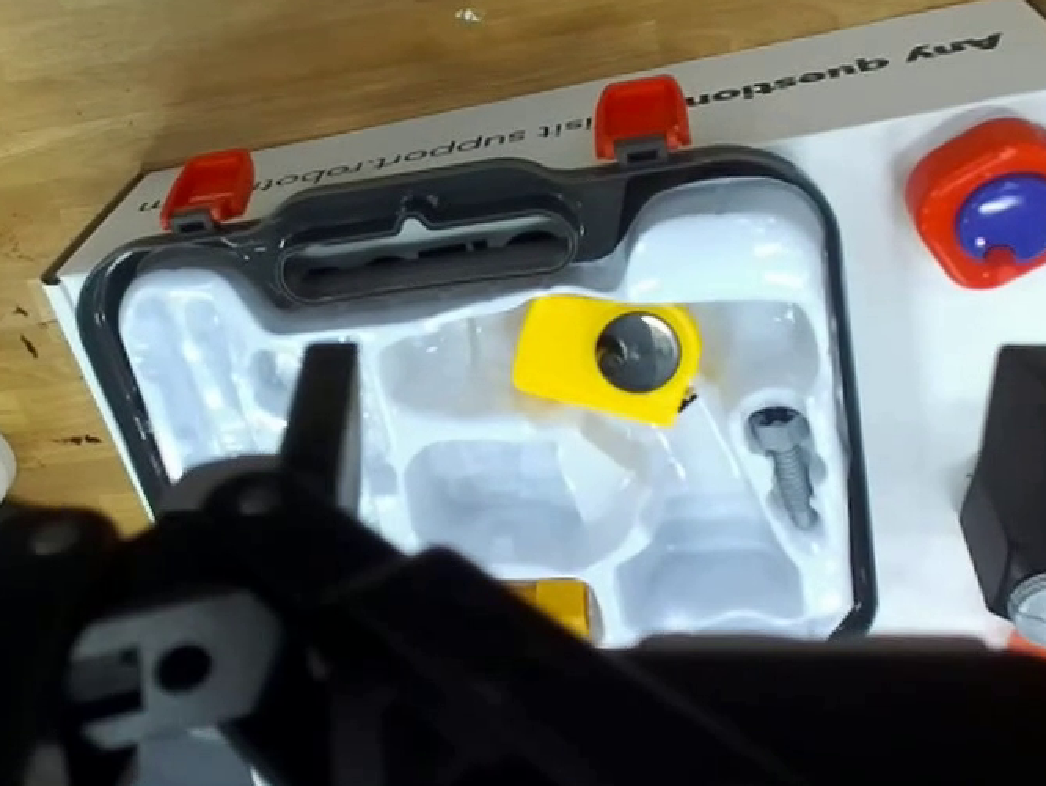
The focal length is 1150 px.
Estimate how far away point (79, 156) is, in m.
0.58
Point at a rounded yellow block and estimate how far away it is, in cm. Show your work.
Pixel: (577, 354)
Endpoints: (519, 332), (696, 373)
Size in the image = sqrt((696 - 519)^2 + (373 - 332)^2) = 182 px
Actual size: about 6.5 cm
Depth = focal length * actual size / size in the image = 1150 * 6.5 / 182 = 41.1 cm
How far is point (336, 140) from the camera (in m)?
0.55
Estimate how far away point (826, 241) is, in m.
0.39
